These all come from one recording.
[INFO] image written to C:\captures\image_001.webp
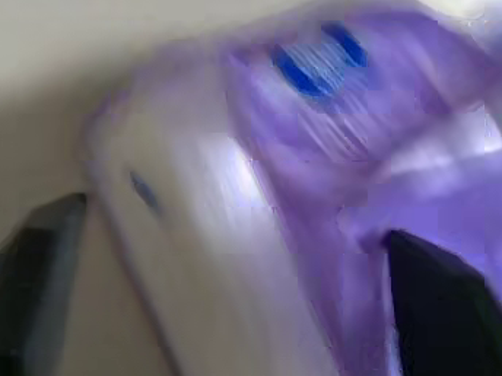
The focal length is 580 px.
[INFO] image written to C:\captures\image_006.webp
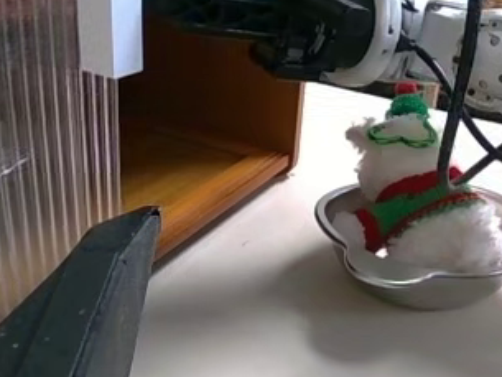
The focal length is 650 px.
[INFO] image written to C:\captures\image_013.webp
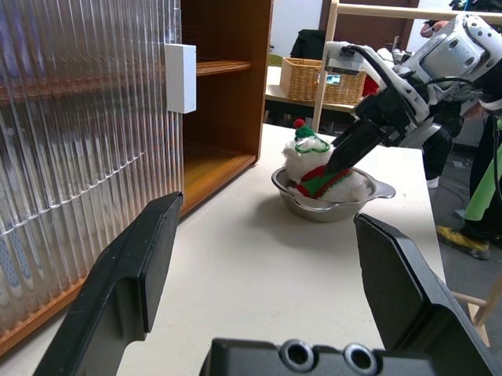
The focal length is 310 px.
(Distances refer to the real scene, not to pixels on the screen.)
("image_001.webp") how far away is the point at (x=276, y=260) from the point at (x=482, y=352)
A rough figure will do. 4 centimeters
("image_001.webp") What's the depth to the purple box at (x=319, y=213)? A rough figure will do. 12 centimeters
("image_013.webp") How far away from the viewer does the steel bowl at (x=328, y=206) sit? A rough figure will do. 35 centimeters
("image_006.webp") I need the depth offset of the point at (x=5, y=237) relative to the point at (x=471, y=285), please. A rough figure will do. -8 centimeters
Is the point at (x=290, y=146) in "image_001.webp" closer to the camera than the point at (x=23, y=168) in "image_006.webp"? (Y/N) Y
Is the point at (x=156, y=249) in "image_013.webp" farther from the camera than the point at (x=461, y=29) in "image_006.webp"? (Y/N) N
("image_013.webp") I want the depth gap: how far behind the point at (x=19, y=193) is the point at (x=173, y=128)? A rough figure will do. 11 centimeters
